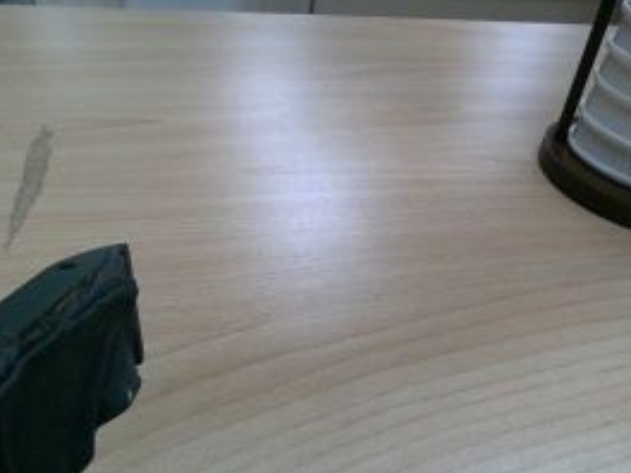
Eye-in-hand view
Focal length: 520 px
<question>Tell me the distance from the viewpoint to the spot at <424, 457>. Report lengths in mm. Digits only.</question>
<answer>134</answer>
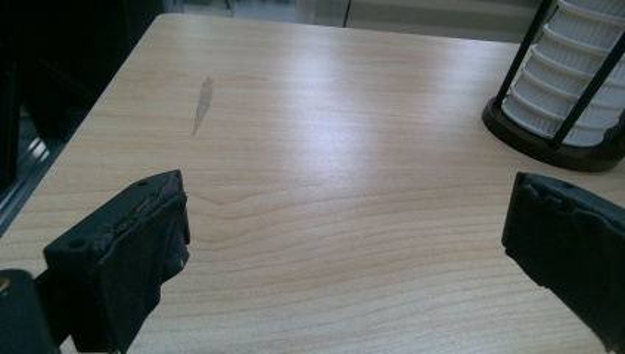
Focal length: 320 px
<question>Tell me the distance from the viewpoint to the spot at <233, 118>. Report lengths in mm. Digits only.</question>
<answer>237</answer>
